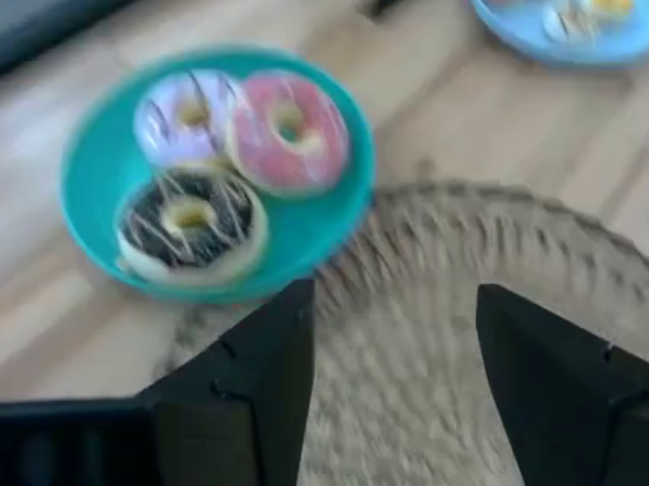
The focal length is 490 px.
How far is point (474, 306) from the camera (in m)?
0.316
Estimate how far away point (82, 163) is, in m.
0.321
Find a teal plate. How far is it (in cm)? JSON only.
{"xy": [96, 167], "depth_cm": 32.5}
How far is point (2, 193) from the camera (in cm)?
32.1
